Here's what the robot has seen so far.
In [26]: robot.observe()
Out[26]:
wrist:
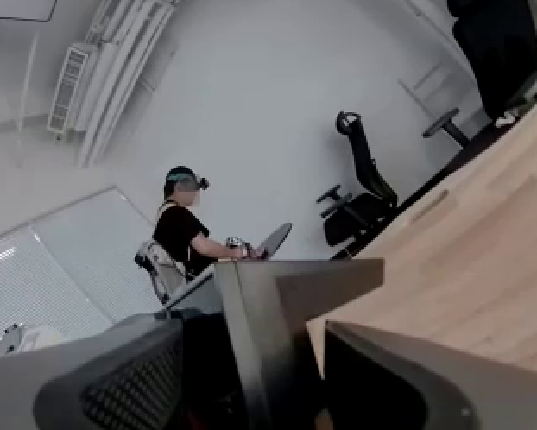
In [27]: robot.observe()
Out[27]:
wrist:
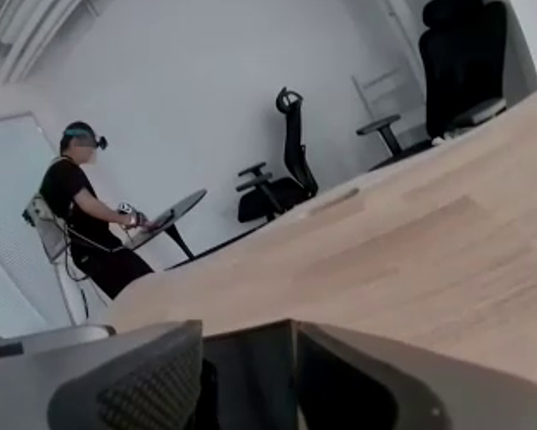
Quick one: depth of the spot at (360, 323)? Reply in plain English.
The scene depth at the spot at (360, 323) is 0.25 m.
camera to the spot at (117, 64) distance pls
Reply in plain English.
The spot at (117, 64) sits 1.95 m from the camera.
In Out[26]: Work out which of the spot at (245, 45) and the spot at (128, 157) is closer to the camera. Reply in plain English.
Measured from the camera, the closer of the spot at (245, 45) and the spot at (128, 157) is the spot at (245, 45).
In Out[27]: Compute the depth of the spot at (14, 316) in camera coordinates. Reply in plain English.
The camera is separated from the spot at (14, 316) by 1.41 m.
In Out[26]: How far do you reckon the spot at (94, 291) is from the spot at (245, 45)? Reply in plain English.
In the real scene, the spot at (94, 291) and the spot at (245, 45) are separated by 2.59 m, point to point.
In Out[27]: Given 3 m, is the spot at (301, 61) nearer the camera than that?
yes
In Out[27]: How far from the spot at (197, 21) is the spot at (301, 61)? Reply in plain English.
Measured point to point, the spot at (301, 61) and the spot at (197, 21) are 0.92 m apart.
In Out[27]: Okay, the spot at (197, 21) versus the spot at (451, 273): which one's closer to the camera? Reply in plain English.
Between the spot at (197, 21) and the spot at (451, 273), the lens is nearest to the spot at (451, 273).
